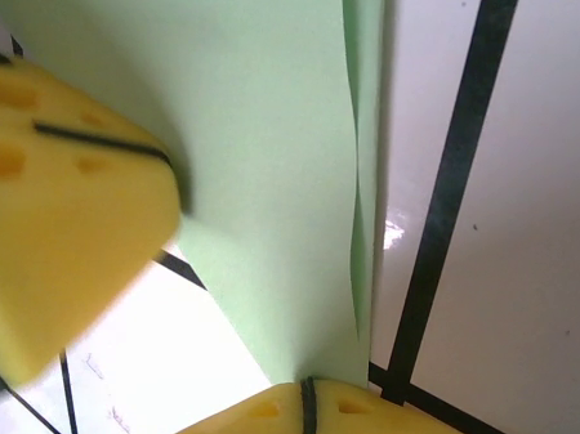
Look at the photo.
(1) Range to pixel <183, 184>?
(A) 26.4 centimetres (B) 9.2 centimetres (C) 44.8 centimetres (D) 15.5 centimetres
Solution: (B) 9.2 centimetres
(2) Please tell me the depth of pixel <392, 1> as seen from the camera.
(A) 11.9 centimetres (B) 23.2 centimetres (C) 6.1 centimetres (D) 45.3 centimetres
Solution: (C) 6.1 centimetres
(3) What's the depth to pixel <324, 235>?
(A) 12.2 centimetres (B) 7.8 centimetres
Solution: (B) 7.8 centimetres
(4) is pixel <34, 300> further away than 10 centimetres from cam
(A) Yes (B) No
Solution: (B) No
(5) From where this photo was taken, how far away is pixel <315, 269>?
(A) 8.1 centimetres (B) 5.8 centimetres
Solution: (A) 8.1 centimetres
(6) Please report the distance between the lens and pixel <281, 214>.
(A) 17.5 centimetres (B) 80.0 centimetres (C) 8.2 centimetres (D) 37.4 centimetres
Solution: (C) 8.2 centimetres
